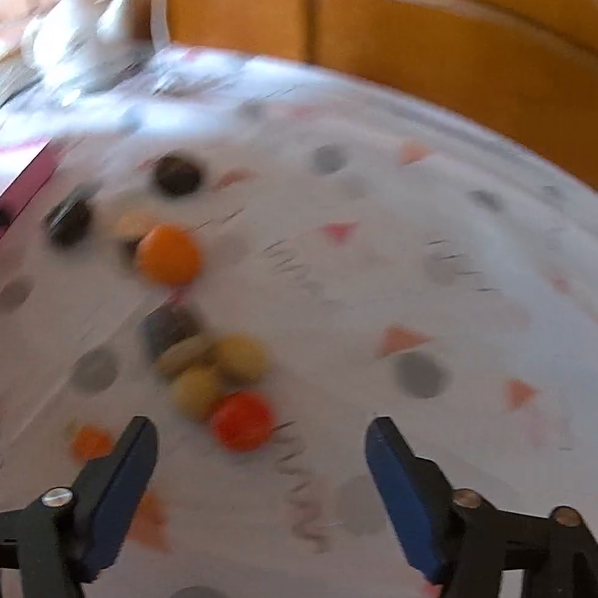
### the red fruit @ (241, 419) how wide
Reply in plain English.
The red fruit @ (241, 419) is approximately 3.1 centimetres in width.

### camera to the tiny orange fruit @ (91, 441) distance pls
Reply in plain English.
The tiny orange fruit @ (91, 441) sits 16.5 centimetres from the camera.

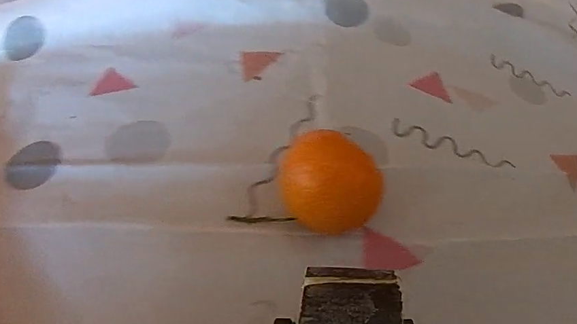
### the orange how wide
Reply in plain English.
The orange is approximately 4.0 centimetres in width.

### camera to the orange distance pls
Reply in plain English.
The orange sits 14.4 centimetres from the camera.

